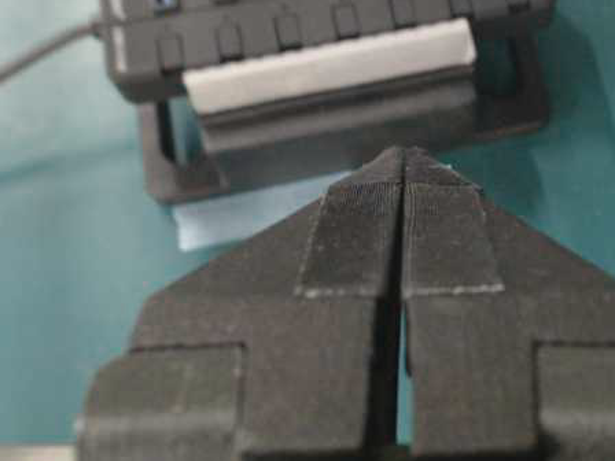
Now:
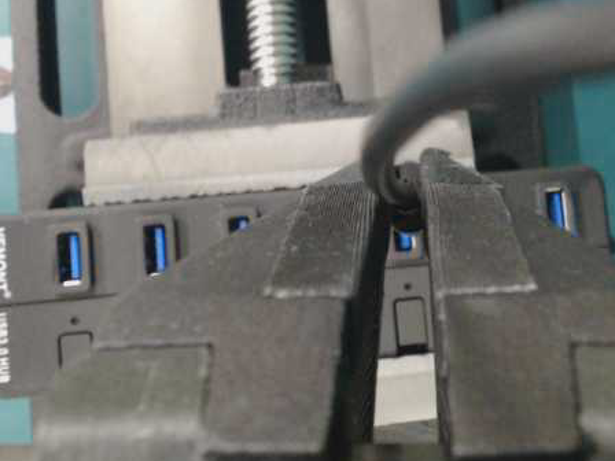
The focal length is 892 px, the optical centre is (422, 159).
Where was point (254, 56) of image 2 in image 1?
out of view
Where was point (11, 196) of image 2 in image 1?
hidden
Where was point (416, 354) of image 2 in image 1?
[411, 33]
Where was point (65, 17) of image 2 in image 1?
out of view
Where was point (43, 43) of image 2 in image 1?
out of view
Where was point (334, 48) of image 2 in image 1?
out of view
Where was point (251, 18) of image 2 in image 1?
out of view
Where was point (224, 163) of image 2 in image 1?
out of view
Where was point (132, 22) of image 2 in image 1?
out of view
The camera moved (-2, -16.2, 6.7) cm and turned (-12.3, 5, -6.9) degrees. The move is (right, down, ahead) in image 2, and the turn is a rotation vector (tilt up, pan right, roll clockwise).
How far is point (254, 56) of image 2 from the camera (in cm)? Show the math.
In image 1: out of view, so can't triangulate
Depth ≈ 24.4 cm
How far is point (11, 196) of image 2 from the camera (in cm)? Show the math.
In image 1: hidden, so can't triangulate
Depth ≈ 27.4 cm
